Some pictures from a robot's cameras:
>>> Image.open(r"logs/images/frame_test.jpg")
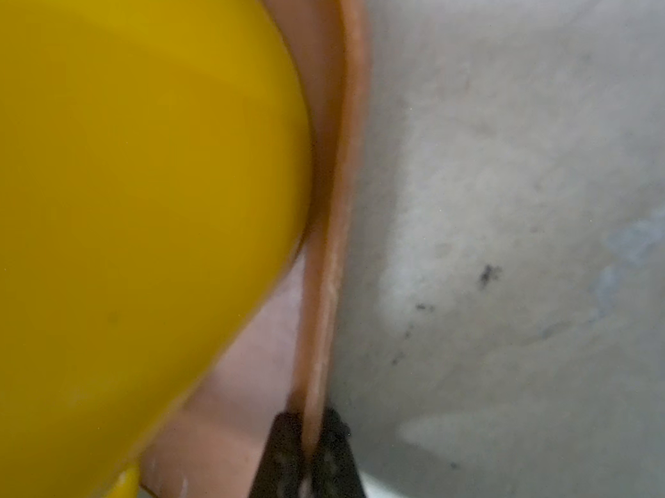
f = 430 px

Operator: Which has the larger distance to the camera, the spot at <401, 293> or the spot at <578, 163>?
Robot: the spot at <401, 293>
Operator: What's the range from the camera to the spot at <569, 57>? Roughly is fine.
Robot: 0.06 m
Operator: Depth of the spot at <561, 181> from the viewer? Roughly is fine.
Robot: 0.07 m
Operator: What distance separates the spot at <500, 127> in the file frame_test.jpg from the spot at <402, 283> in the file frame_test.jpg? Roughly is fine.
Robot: 0.03 m
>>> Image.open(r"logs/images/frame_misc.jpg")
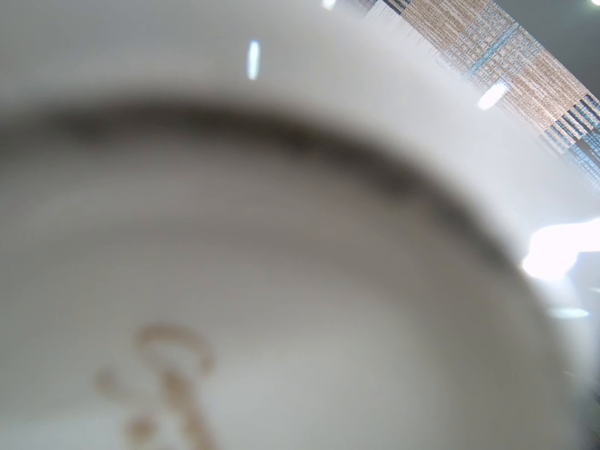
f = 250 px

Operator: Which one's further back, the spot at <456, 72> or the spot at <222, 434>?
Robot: the spot at <456, 72>
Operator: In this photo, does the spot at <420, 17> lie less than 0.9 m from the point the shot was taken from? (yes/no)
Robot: yes
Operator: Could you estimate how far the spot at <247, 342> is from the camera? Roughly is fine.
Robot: 0.07 m
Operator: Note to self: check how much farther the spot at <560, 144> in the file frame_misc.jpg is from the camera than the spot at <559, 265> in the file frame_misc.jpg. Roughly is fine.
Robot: 0.56 m
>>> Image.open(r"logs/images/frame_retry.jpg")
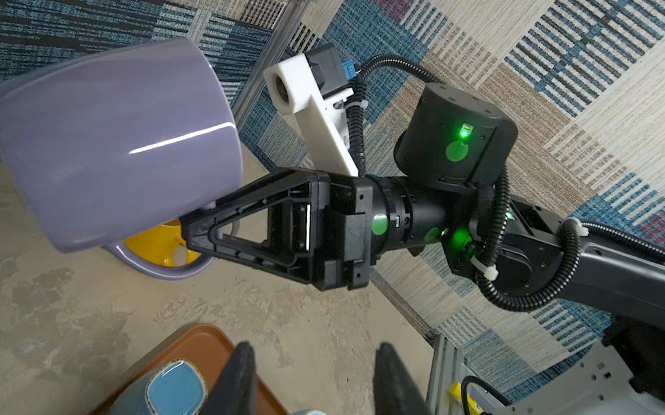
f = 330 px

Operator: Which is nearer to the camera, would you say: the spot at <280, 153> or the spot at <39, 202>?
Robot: the spot at <39, 202>
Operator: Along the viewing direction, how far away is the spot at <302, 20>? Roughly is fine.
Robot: 0.74 m
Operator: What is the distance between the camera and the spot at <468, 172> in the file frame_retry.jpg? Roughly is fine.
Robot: 0.25 m
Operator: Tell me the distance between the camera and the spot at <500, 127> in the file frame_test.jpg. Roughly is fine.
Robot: 0.07 m
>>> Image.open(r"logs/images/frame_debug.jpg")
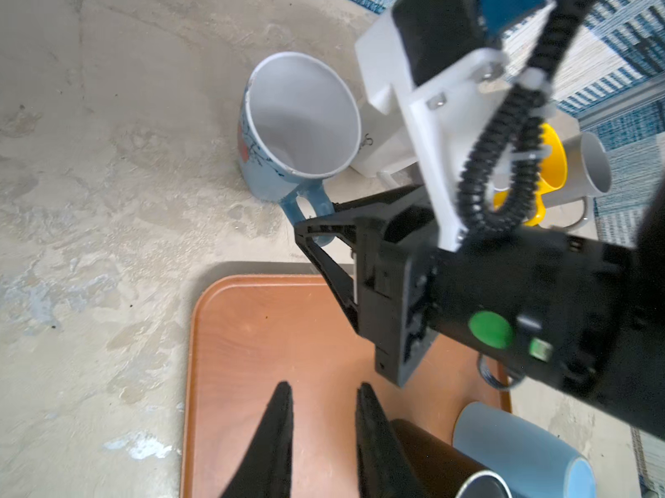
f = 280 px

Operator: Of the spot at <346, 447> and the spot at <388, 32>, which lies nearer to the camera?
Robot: the spot at <388, 32>
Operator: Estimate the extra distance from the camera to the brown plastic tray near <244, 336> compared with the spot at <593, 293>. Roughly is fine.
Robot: 0.15 m
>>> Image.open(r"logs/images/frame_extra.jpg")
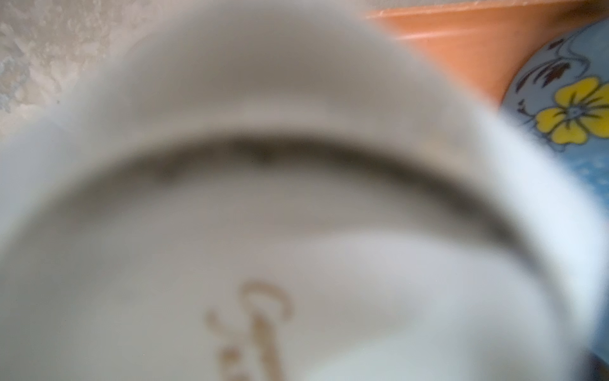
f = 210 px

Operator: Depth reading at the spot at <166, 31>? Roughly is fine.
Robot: 0.11 m
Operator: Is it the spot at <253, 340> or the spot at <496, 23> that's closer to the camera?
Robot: the spot at <253, 340>
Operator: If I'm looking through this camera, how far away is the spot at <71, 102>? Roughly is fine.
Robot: 0.12 m
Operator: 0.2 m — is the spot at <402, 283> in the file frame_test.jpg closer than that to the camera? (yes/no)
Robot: yes
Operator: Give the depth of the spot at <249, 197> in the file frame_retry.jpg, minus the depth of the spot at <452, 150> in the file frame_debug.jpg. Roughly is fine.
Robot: 0.10 m
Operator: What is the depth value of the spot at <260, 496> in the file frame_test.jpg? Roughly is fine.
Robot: 0.07 m
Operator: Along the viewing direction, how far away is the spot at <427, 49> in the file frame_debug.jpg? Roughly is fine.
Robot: 0.10 m
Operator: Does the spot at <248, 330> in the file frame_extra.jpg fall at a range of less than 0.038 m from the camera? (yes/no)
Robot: no
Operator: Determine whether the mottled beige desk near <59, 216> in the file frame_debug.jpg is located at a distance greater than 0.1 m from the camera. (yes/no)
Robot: yes
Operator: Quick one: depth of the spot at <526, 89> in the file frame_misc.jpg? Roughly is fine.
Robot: 0.65 m
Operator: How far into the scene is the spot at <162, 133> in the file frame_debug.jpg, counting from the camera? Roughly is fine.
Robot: 0.24 m
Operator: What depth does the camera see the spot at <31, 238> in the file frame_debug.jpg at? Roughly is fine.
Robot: 0.19 m
